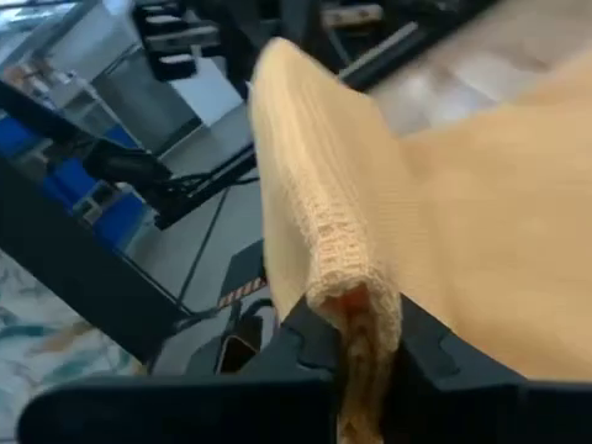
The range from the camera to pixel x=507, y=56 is 33.2 centimetres.
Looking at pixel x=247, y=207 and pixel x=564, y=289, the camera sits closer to pixel x=564, y=289.
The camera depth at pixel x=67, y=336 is 182.4 centimetres.
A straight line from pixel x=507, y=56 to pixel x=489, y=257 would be 23.6 centimetres long.
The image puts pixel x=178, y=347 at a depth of 200.9 centimetres.
